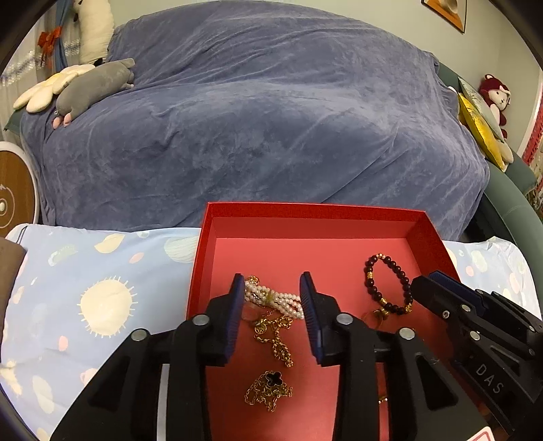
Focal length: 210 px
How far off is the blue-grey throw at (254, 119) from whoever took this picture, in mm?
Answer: Around 513 mm.
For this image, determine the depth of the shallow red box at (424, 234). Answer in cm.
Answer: Around 19.9 cm.
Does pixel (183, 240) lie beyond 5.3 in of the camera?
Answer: Yes.
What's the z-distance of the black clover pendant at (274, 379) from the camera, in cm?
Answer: Around 12.9 cm.
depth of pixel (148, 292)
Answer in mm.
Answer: Around 162 mm.
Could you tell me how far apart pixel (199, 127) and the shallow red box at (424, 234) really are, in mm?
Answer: Around 563 mm.
